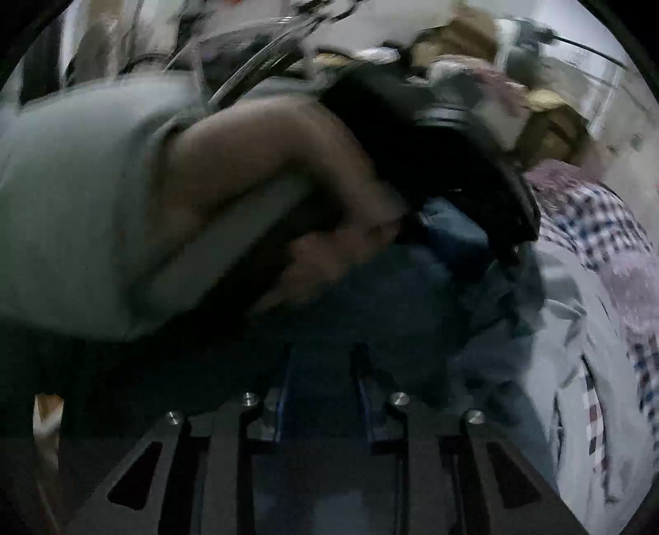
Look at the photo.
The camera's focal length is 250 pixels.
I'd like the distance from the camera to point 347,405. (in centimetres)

10.1 cm

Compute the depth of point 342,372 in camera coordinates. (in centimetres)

10.9 cm

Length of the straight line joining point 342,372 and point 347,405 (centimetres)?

1.5 cm

